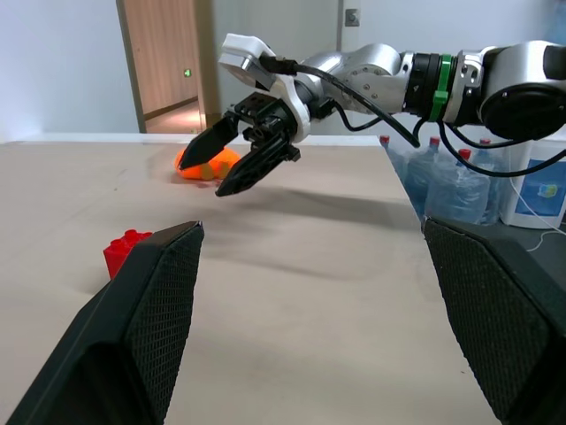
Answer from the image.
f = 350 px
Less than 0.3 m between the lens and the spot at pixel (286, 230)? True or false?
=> False
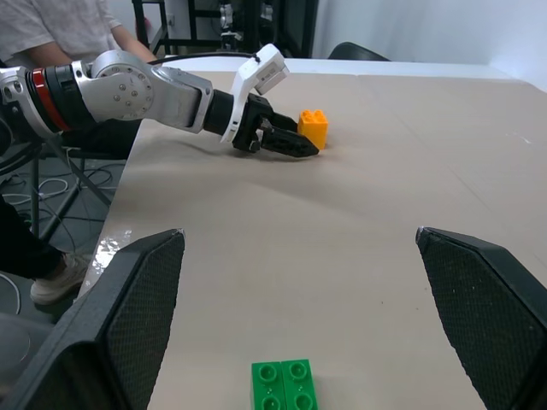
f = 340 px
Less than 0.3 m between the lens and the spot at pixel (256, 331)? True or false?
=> True
